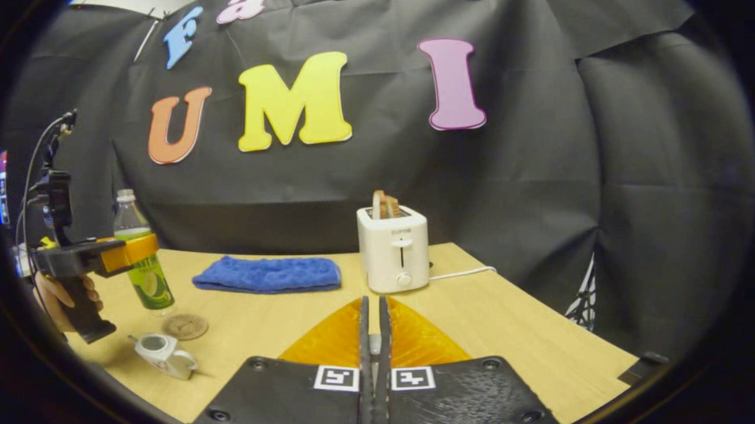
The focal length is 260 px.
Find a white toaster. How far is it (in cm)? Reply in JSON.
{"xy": [394, 236], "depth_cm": 43.4}
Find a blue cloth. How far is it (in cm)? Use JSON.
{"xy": [308, 273], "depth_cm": 51.3}
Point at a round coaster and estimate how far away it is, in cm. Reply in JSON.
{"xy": [185, 325], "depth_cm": 28.0}
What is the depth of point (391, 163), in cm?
65.7
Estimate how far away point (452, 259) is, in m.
0.583
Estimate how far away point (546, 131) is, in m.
0.568
